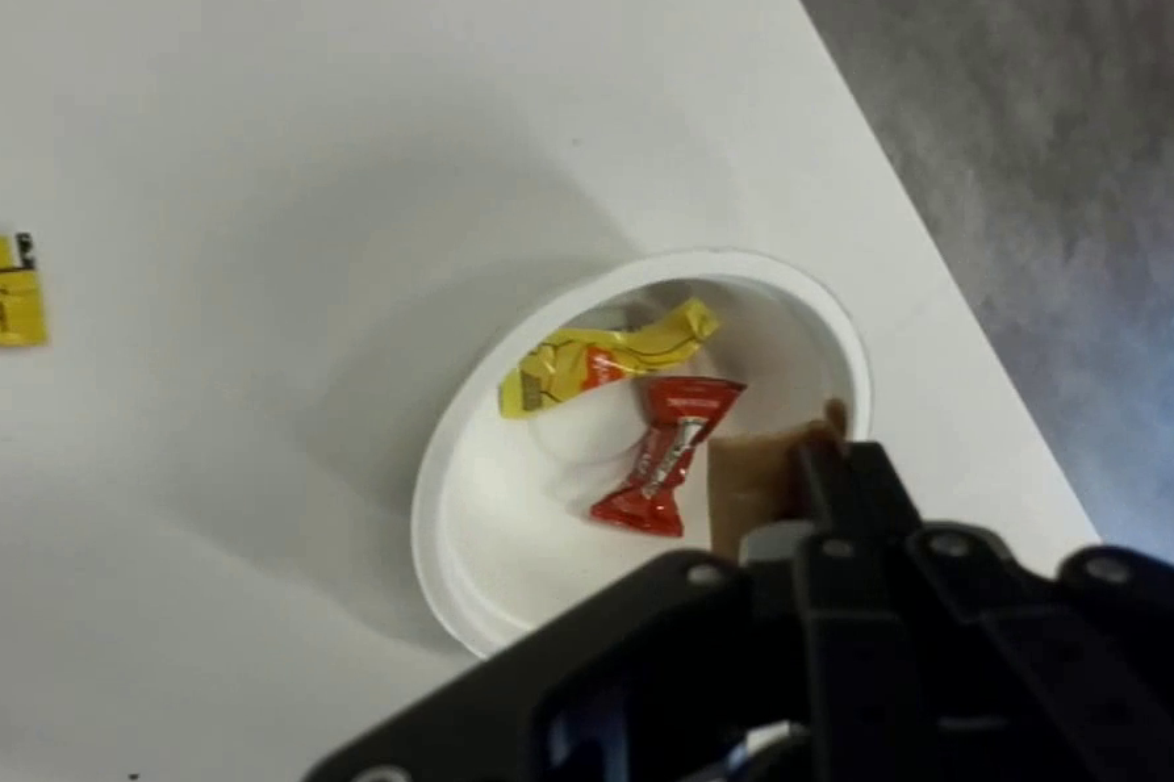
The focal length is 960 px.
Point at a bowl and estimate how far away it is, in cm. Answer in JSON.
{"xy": [514, 557], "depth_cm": 32.9}
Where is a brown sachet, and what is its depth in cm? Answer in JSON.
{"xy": [753, 494], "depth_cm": 16.9}
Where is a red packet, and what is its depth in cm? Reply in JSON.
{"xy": [690, 402], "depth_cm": 33.4}
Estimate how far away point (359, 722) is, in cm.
35.3
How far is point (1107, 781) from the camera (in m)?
0.078
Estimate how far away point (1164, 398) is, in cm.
207.7
